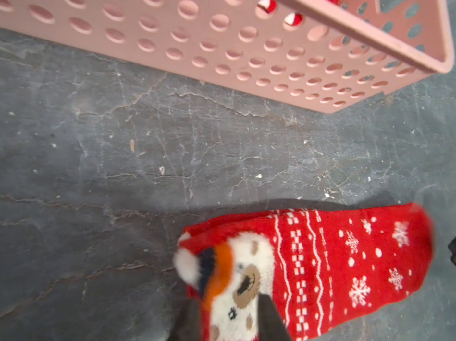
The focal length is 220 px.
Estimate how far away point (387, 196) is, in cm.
23.1
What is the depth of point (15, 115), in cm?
10.7
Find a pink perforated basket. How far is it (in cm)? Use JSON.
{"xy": [317, 63], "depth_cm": 12.8}
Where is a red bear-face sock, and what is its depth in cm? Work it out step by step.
Pixel: (335, 265)
Endpoints: (286, 210), (325, 332)
Size in the image = sqrt((325 - 286)**2 + (332 - 210)**2) = 128 px
Actual size ~ 8.9 cm
Distance from the camera = focal length * actual size / size in the image = 220 * 8.9 / 128 = 15.3 cm
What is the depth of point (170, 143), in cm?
13.9
